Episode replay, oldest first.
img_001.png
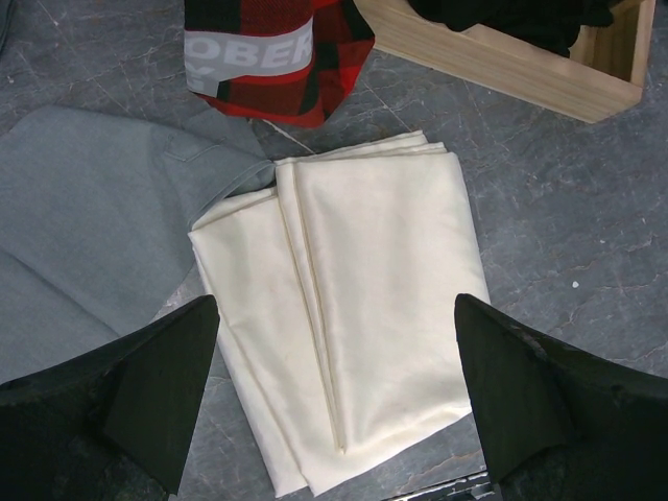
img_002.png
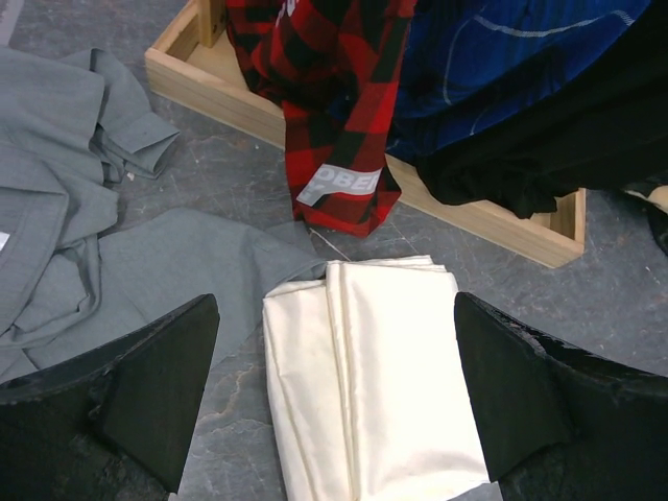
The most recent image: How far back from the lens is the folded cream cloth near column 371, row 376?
15.9 inches.
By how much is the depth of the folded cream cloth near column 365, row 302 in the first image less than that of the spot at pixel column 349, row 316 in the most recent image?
3.9 inches.
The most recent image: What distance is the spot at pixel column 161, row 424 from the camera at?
4.0 inches.
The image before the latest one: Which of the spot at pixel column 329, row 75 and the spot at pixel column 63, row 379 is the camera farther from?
The spot at pixel column 329, row 75.
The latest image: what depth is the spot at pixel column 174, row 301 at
15.6 inches.
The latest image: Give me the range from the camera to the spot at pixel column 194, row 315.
4.9 inches.
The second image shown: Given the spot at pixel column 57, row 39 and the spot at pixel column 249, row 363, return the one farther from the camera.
The spot at pixel column 57, row 39.
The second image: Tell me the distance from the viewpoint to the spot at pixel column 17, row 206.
13.5 inches.
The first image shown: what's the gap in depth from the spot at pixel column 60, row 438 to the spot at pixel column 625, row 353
13.4 inches.
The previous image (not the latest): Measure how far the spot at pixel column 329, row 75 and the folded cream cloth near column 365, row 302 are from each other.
6.8 inches.
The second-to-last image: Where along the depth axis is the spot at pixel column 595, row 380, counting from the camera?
2.8 inches.
